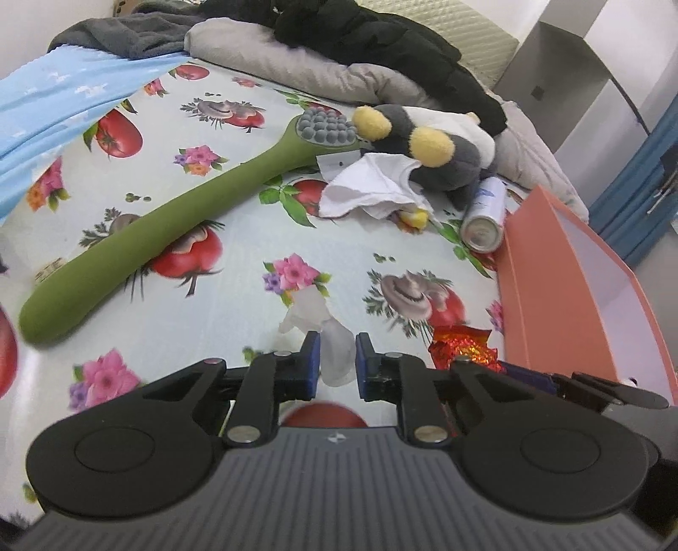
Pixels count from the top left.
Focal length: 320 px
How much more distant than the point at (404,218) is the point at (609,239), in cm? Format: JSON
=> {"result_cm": 131.2}
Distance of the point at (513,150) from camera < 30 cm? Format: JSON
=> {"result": false}
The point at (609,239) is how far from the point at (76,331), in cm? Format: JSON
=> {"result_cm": 267.4}
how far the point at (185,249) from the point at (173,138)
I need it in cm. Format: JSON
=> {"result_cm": 17.3}
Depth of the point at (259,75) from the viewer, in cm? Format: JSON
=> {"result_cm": 52.0}
